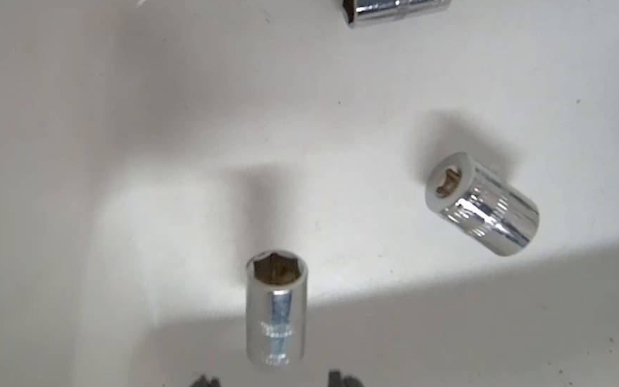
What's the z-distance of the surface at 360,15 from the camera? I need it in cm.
11.3 cm
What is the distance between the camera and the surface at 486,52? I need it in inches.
5.0 in
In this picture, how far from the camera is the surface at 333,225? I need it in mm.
137 mm
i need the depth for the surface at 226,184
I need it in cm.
12.6 cm
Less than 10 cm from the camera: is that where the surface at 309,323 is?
No
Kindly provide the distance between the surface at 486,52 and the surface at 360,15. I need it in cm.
3.8 cm
